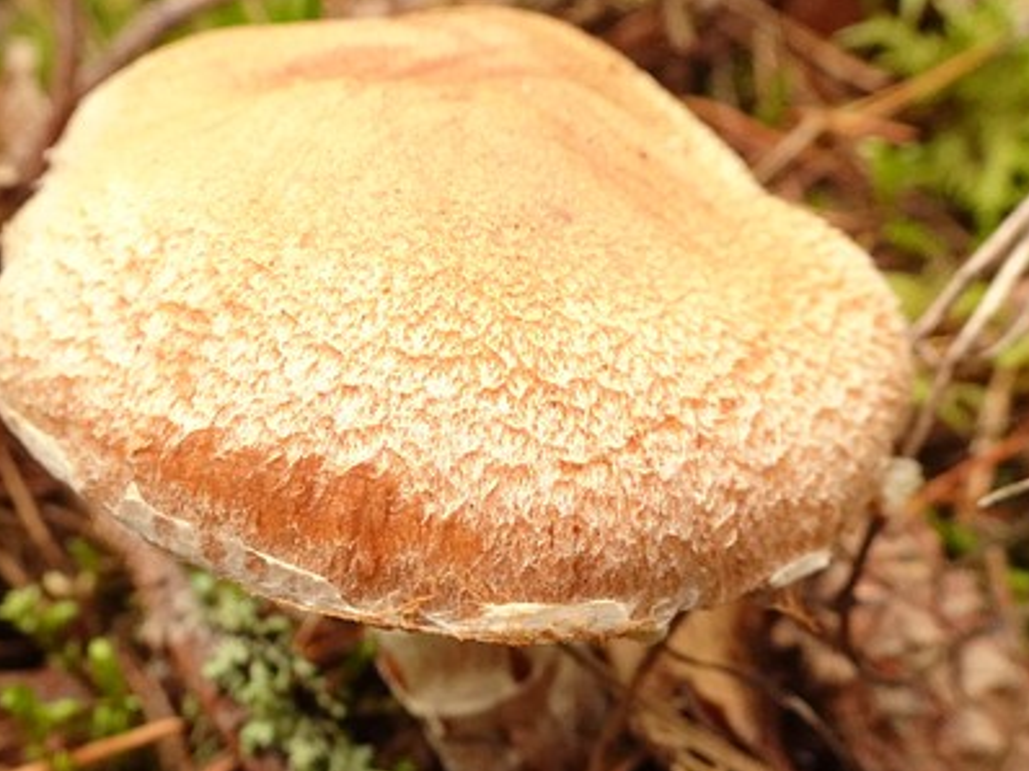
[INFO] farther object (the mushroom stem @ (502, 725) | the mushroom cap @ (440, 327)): The mushroom stem
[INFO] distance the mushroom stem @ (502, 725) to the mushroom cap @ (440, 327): 4.4cm
